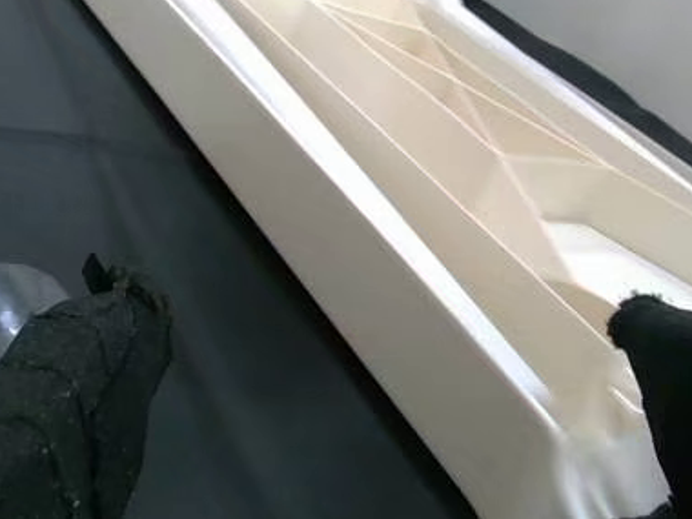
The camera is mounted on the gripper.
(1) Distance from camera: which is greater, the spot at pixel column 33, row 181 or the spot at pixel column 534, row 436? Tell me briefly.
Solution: The spot at pixel column 33, row 181, it's more distant.
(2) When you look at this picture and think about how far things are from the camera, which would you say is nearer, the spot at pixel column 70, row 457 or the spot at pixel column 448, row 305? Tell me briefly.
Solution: The spot at pixel column 70, row 457 sits closer.
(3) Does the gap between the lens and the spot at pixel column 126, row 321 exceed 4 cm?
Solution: yes
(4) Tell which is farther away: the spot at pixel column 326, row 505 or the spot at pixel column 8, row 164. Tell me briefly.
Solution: My answer is the spot at pixel column 8, row 164.
